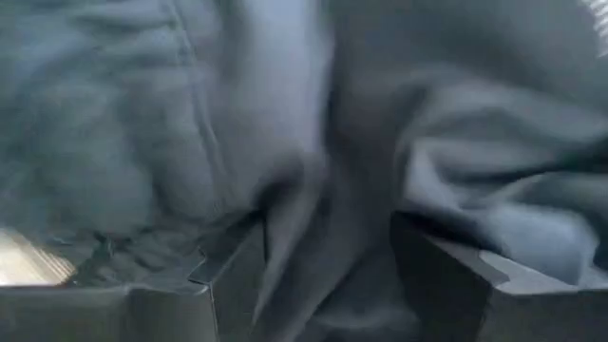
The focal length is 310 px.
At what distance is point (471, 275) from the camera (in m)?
0.064

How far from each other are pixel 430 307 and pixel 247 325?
0.158ft

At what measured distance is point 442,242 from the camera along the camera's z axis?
7.8 cm

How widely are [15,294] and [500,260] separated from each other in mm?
83

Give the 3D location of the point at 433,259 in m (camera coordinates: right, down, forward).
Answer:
(0.033, 0.022, 0.078)

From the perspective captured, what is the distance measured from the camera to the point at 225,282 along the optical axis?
64mm

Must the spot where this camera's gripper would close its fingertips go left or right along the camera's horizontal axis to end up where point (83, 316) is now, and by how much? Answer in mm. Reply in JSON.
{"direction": "left", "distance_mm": 36}

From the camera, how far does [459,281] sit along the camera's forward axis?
0.223 feet

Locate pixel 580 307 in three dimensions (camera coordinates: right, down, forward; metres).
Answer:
(0.038, 0.018, 0.042)

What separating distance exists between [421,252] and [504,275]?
0.024 m

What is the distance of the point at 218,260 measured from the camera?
6.7 centimetres

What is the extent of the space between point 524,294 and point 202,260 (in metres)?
0.062

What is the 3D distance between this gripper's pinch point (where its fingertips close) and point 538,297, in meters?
0.066

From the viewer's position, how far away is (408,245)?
0.300 feet

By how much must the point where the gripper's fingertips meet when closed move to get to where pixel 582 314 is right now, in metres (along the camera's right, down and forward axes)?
(0.027, 0.001, -0.067)

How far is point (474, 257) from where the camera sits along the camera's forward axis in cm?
7.0

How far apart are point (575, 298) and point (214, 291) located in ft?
0.188

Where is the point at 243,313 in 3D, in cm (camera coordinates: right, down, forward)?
(-1.6, 3.5, 7.8)

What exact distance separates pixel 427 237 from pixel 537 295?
0.108ft

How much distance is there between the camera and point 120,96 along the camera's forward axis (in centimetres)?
11.3

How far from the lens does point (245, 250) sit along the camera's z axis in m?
0.077
